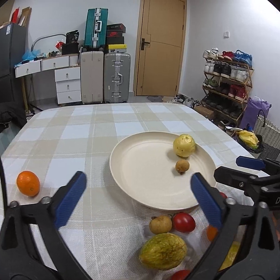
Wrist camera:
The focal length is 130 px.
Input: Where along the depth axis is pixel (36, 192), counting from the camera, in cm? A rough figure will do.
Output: 15
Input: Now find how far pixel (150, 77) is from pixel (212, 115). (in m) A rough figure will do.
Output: 1.73
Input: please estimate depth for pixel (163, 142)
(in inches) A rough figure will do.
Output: 13
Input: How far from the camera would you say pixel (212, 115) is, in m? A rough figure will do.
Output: 1.78
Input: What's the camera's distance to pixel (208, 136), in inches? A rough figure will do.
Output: 15
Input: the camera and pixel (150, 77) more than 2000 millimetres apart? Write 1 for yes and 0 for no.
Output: 1
